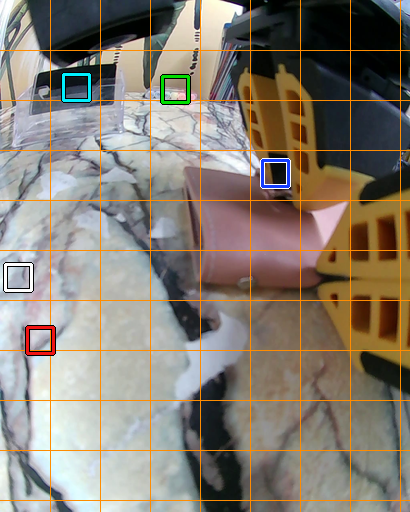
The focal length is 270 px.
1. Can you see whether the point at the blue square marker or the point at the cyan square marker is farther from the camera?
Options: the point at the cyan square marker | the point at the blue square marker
the point at the cyan square marker
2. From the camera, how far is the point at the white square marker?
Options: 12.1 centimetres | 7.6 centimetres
7.6 centimetres
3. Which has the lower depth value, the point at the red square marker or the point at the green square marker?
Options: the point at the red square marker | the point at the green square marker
the point at the red square marker
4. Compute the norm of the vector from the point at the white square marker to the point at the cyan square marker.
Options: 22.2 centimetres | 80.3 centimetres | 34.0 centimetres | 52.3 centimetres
22.2 centimetres
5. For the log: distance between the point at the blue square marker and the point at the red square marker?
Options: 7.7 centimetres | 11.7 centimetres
11.7 centimetres
